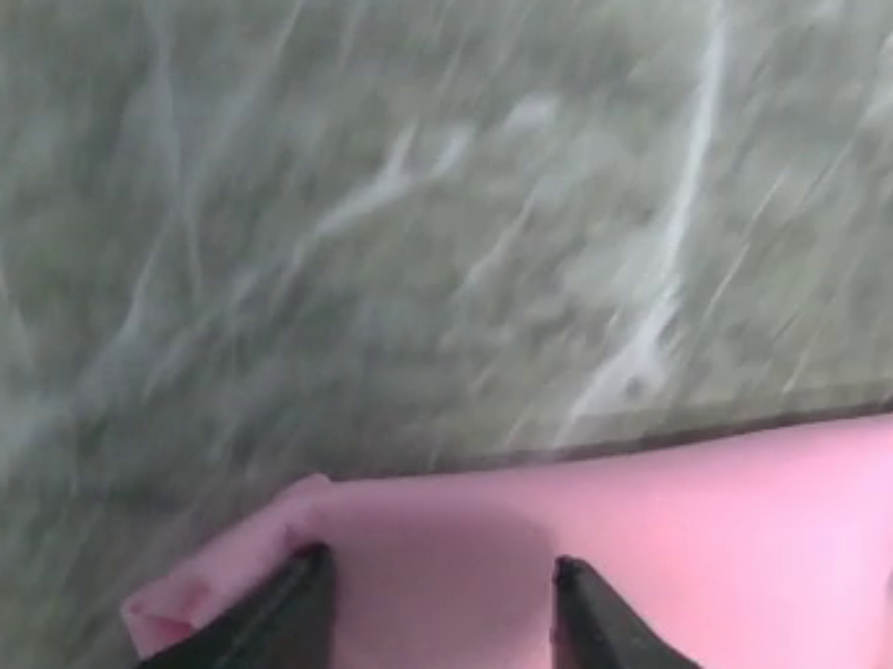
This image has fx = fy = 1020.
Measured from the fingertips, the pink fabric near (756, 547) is 0.08 m away.
